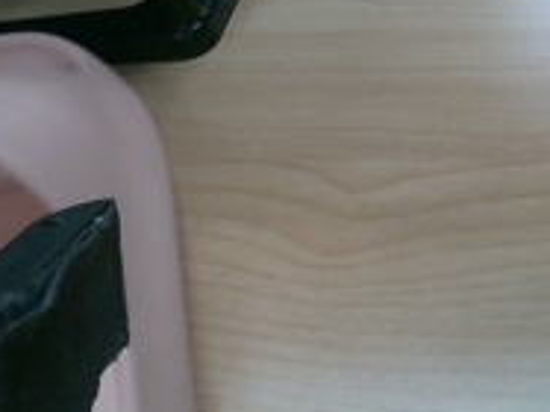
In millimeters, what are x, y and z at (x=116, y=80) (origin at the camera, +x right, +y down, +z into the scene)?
(-60, -48, 250)

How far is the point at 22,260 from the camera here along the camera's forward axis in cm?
8.2

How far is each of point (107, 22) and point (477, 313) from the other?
223 millimetres

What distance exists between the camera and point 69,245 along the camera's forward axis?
8.6cm

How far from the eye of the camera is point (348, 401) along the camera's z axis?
0.547 ft

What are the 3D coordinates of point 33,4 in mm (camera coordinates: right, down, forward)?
(-135, -114, 369)

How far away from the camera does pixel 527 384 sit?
0.509 feet

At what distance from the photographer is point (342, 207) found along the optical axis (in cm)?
20.8

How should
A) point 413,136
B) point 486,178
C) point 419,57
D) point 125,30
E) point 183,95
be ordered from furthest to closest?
1. point 125,30
2. point 183,95
3. point 419,57
4. point 413,136
5. point 486,178

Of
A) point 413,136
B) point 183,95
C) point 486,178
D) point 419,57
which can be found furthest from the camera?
point 183,95

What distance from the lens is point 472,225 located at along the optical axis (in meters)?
0.189

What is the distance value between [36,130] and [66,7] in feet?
0.659

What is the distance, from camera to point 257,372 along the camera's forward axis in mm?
181

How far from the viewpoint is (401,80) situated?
0.784 feet

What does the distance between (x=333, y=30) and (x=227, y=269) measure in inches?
4.77

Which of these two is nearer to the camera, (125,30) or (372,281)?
(372,281)

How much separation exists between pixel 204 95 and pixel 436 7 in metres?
0.104

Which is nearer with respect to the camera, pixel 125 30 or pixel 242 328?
pixel 242 328

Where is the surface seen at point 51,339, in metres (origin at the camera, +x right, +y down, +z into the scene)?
(-0.026, 0.016, 0.077)

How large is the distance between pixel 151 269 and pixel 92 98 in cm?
6.7

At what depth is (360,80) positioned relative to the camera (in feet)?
0.806

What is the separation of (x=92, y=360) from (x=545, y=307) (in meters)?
0.124

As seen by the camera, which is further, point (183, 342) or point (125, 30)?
point (125, 30)
